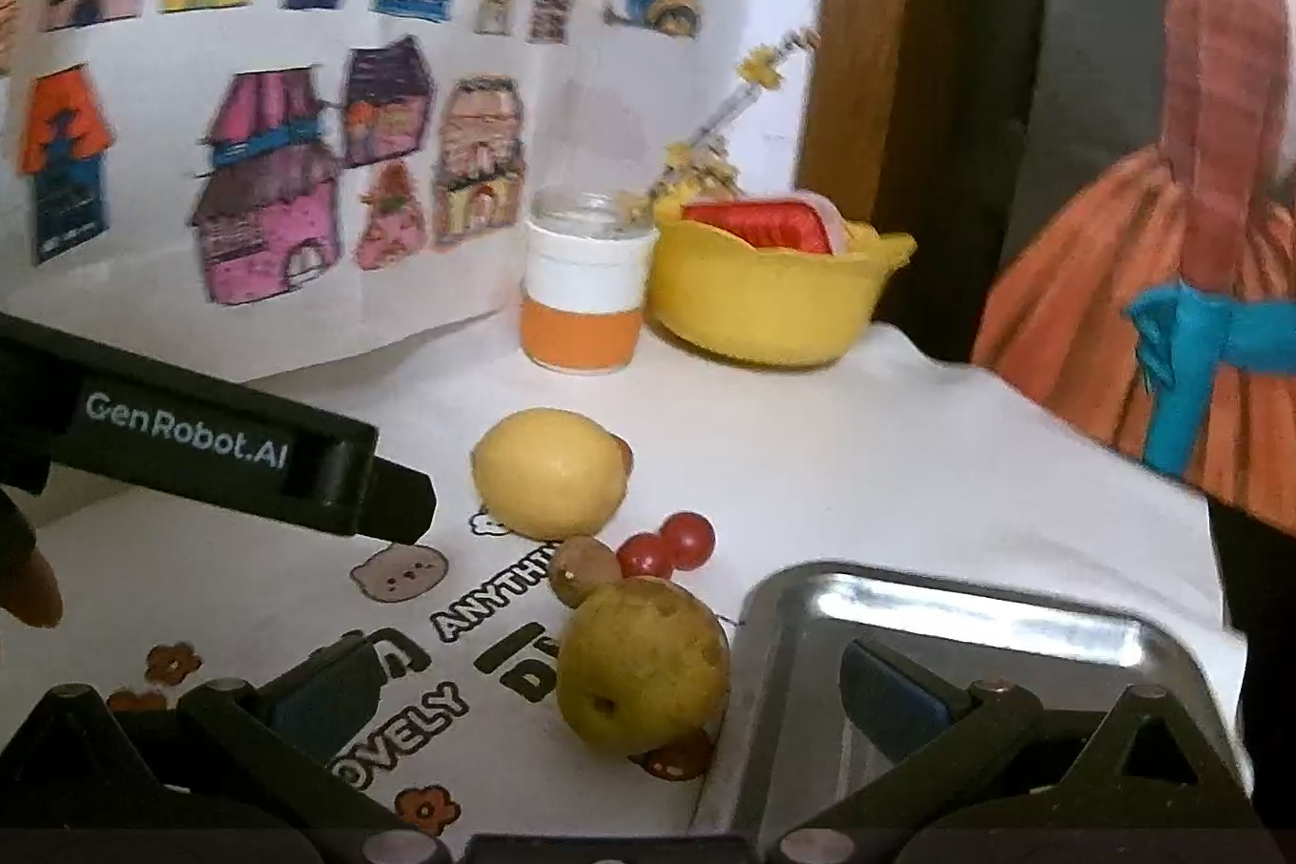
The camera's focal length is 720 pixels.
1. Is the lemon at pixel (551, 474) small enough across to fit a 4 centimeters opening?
no
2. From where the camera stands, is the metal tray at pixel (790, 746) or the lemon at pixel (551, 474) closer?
the metal tray
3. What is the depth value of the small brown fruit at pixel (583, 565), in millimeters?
261 millimeters
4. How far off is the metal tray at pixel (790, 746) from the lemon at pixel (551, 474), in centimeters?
13.6 centimeters
